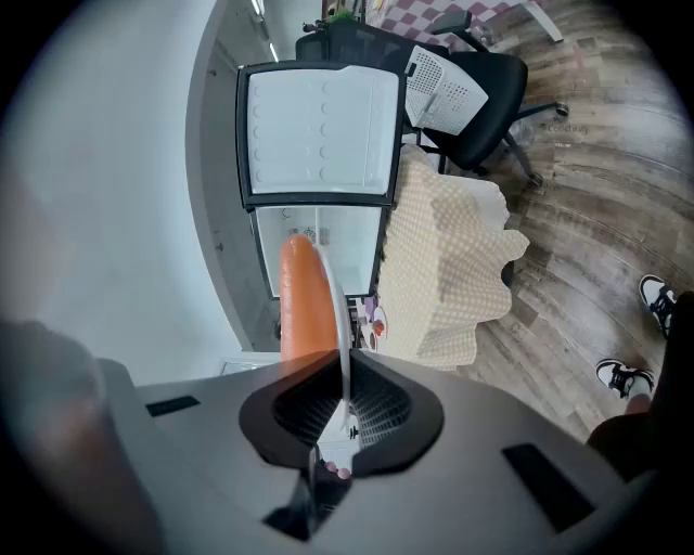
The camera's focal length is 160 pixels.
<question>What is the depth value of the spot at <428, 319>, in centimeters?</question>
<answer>The camera is separated from the spot at <428, 319> by 33.3 cm.</answer>
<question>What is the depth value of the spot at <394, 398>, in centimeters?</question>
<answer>The camera is separated from the spot at <394, 398> by 6.5 cm.</answer>
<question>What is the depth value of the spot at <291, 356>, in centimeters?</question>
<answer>The camera is separated from the spot at <291, 356> by 11.1 cm.</answer>
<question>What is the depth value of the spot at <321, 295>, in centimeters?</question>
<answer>The camera is separated from the spot at <321, 295> by 11.3 cm.</answer>
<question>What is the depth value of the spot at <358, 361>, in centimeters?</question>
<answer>The camera is separated from the spot at <358, 361> by 9.2 cm.</answer>
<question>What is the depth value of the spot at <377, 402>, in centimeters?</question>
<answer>The camera is separated from the spot at <377, 402> by 7.6 cm.</answer>
